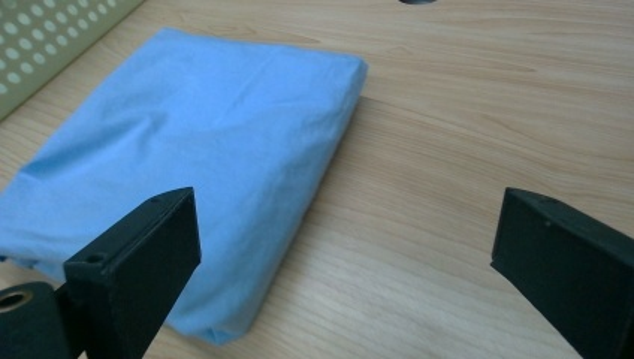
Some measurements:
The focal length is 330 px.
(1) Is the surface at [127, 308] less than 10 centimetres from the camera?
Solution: Yes
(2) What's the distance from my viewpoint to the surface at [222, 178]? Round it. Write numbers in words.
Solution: Seventeen centimetres
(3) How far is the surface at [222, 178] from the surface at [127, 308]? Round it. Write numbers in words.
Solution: Eleven centimetres
